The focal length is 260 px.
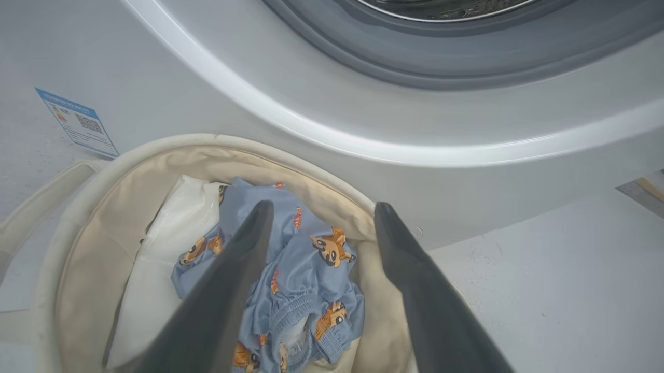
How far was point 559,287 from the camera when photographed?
69.7 cm

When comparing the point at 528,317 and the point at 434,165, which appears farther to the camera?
the point at 528,317

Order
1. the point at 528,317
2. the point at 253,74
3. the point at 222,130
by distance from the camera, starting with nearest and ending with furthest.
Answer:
the point at 253,74, the point at 222,130, the point at 528,317

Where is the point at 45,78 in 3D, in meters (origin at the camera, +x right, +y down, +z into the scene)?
(-0.301, -0.107, 0.252)

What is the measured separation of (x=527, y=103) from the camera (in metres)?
0.212

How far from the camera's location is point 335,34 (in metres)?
0.203

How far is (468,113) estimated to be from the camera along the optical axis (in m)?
0.231

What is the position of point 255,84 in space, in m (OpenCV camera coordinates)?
(-0.070, -0.089, 0.238)

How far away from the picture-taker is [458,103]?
0.739 ft

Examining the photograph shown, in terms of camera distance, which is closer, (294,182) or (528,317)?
(294,182)

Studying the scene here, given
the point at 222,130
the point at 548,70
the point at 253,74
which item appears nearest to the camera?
the point at 548,70

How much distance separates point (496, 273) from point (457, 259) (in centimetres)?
13.0

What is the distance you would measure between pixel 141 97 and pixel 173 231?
14.7 centimetres

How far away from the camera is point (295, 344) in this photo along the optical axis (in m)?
0.239

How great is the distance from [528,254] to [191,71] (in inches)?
35.12

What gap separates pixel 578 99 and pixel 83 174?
0.437 meters

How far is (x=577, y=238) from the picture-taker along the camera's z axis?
0.848 m

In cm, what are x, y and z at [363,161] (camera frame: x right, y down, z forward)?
(3.7, -1.9, 28.1)

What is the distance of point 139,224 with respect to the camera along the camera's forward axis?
0.260 metres

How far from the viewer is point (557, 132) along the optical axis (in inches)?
8.91

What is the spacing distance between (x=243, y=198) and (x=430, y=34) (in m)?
0.228

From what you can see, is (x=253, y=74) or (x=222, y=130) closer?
(x=253, y=74)
